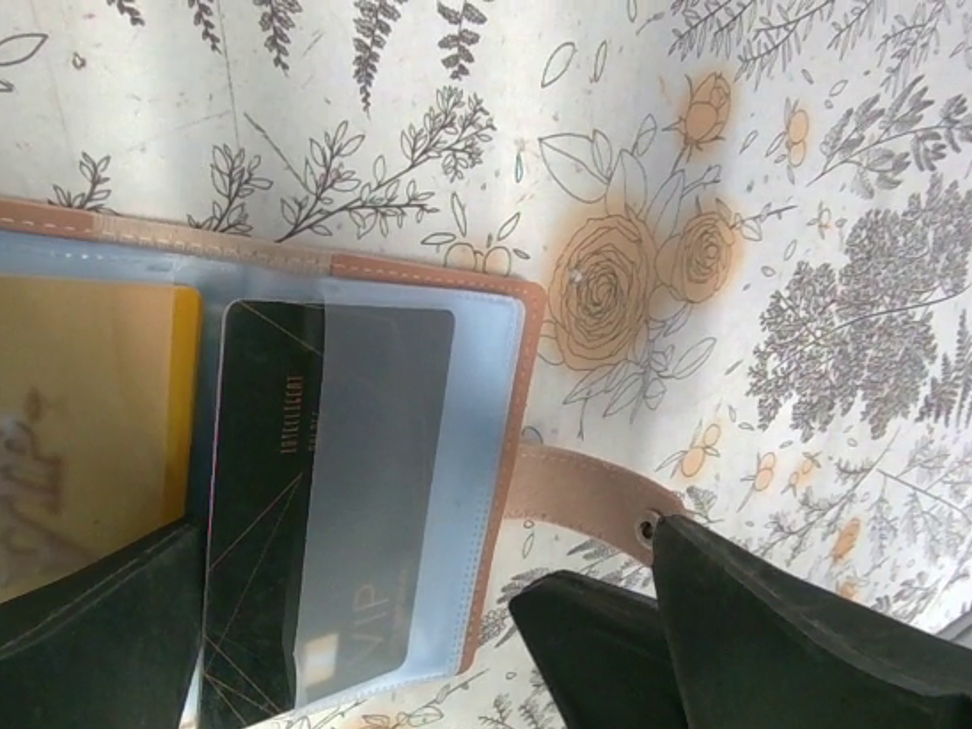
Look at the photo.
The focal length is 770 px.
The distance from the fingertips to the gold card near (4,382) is 7.8 centimeters.
